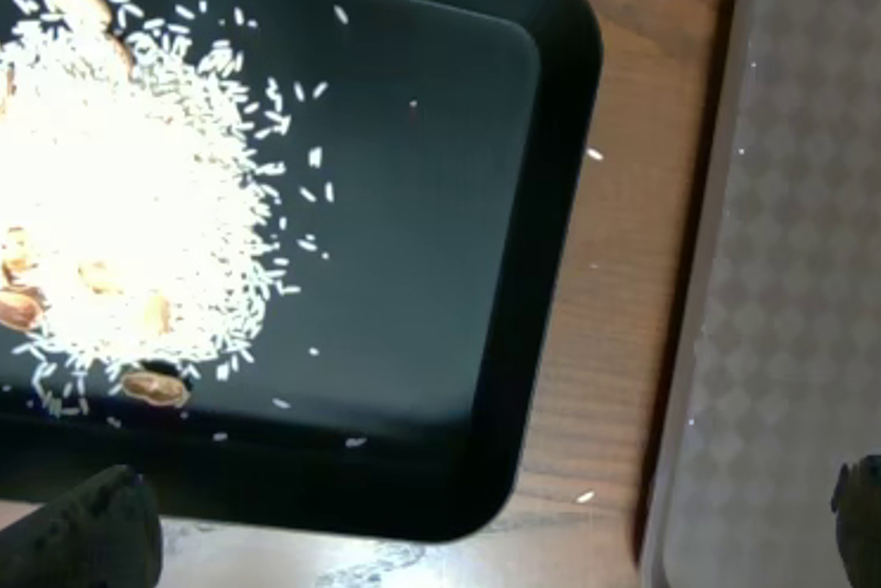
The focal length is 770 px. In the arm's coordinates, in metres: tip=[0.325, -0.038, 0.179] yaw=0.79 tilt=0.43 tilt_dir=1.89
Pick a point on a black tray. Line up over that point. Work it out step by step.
Black tray: at (455, 62)
Where the gripper would land: (381, 286)
Error right in the image ≈ 0.026 m
Error up in the image ≈ 0.079 m
Image right, in the arm's axes = (cos(yaw), sin(yaw)) = (cos(0.79), sin(0.79)) = (0.704, 0.710)
Image up, in the arm's axes = (-sin(yaw), cos(yaw)) = (-0.710, 0.704)
Move = error right × image right + error up × image up = 0.026 × (0.704, 0.710) + 0.079 × (-0.710, 0.704) = (-0.038, 0.074) m
New position = tip + move = (0.325, -0.038) + (-0.038, 0.074) = (0.287, 0.036) m
Length of the move = √((-0.038)² + 0.074²) = 0.083 m
Already lined up (within 0.02 m)? 0.083 ≥ 0.02, so no
